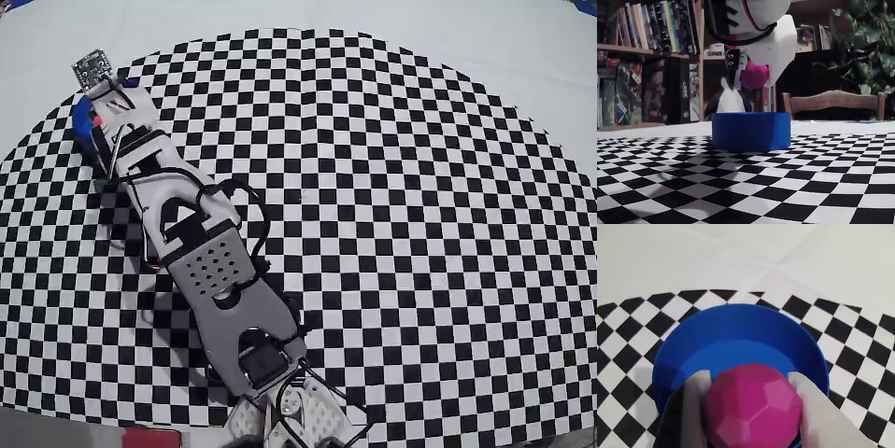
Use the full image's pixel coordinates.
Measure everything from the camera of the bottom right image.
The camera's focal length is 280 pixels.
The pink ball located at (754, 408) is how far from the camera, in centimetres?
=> Looks like 8.1 centimetres.
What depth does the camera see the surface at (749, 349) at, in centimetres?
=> Its depth is about 20.5 centimetres.
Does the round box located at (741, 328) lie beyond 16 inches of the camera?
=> nope
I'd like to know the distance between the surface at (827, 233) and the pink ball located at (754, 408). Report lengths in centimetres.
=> It comes to 27.1 centimetres.
